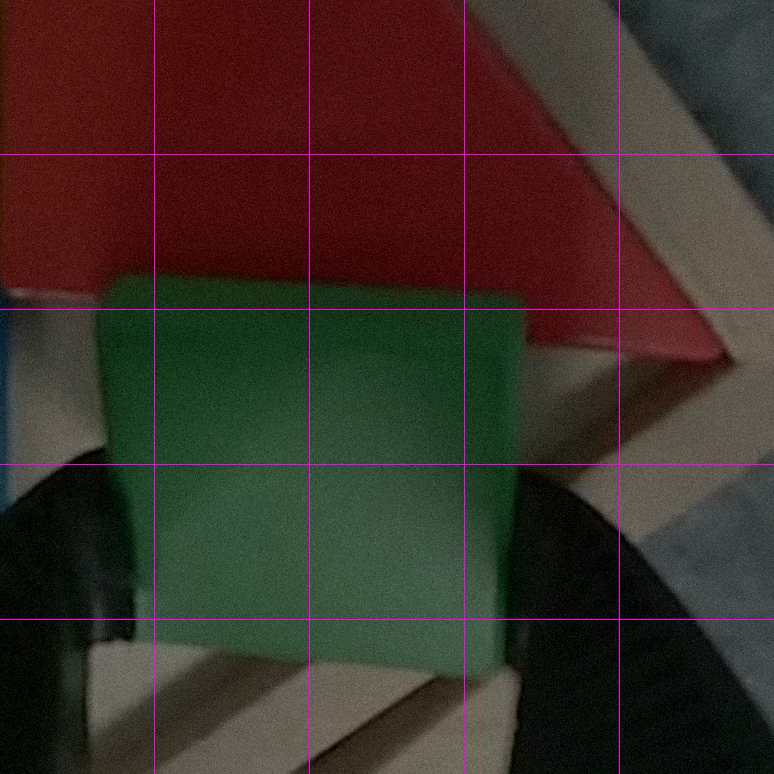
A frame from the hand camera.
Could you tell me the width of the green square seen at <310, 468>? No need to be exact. 36 millimetres
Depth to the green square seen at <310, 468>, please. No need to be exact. 108 millimetres
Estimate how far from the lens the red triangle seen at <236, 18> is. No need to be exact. 107 millimetres
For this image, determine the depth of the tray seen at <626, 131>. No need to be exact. 112 millimetres
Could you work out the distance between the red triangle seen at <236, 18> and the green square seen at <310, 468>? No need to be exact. 39 millimetres
